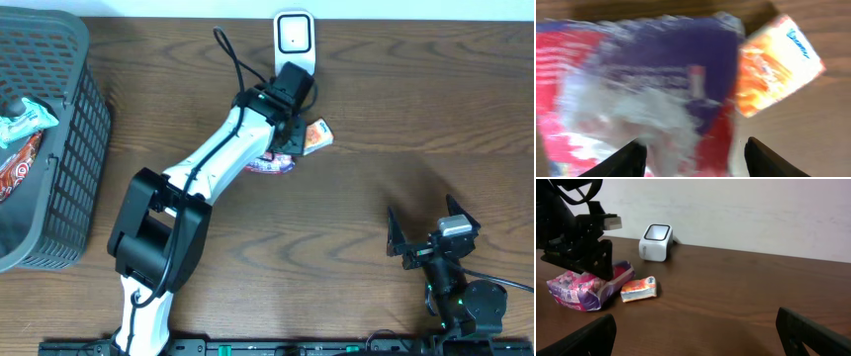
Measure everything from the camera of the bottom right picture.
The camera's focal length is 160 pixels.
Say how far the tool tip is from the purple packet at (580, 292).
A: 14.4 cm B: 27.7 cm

B

